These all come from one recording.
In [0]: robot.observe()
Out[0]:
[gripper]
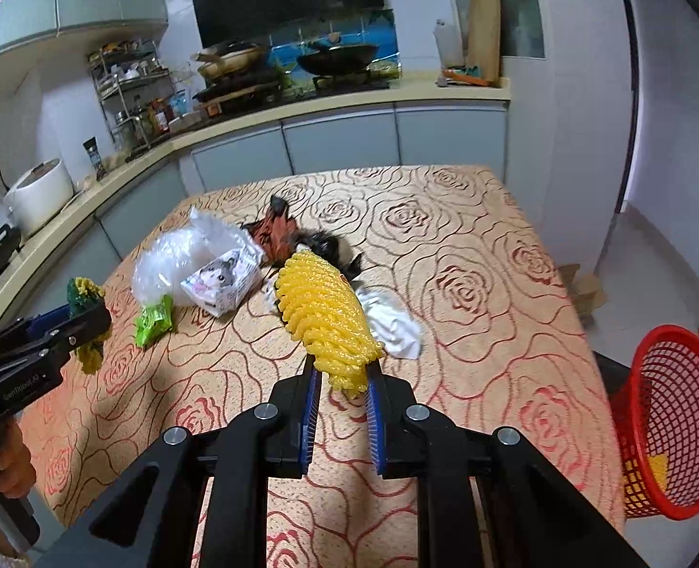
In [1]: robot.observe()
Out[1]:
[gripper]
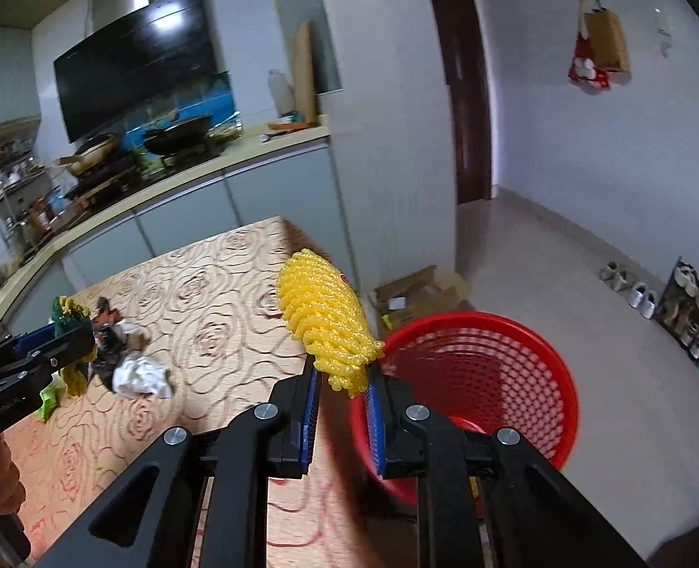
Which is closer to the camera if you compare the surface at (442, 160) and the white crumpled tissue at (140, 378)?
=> The white crumpled tissue at (140, 378)
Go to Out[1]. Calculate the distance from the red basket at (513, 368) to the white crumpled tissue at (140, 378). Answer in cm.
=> 40.7 cm
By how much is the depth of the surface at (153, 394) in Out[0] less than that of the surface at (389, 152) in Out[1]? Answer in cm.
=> 55.4 cm
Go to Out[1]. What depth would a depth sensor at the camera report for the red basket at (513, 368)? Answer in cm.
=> 28.0 cm
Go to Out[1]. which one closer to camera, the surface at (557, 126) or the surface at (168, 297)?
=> The surface at (168, 297)
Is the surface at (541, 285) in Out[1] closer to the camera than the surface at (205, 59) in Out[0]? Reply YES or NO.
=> NO
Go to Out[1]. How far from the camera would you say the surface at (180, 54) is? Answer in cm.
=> 86.1 cm
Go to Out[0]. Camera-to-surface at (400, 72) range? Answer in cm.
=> 110.3 cm
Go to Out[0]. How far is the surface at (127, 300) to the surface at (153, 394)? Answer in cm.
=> 19.7 cm
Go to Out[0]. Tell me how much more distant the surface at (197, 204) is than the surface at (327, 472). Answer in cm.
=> 38.5 cm
